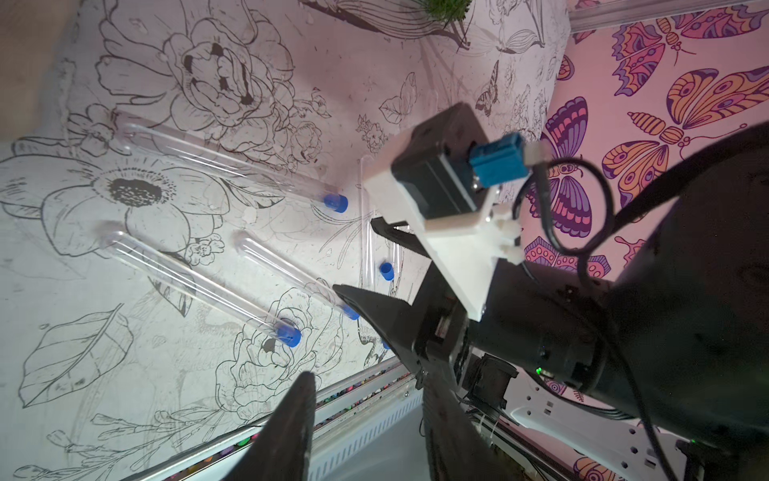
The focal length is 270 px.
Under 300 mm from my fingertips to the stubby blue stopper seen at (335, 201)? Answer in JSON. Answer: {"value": true}
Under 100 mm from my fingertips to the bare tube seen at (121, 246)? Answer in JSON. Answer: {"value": false}
